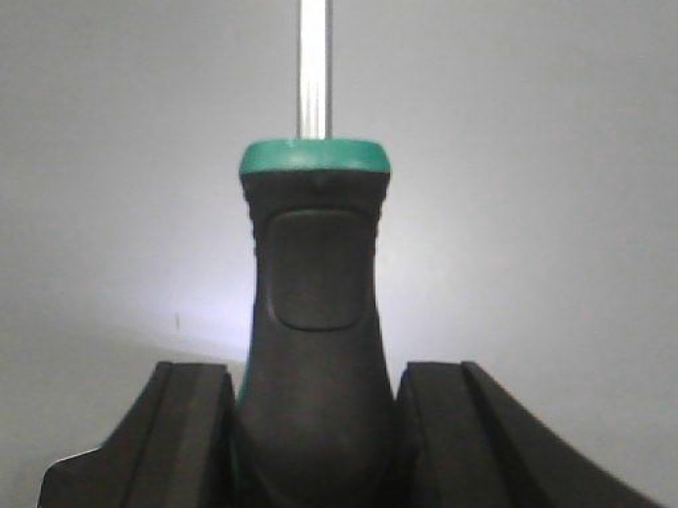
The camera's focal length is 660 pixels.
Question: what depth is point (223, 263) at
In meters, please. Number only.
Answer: 1.083

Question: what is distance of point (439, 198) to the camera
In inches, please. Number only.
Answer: 43.1

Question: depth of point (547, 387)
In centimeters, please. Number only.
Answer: 109.2

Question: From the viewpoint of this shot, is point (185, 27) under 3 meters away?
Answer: yes

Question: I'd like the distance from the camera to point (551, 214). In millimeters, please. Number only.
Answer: 1100

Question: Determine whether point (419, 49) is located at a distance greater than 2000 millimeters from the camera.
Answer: no

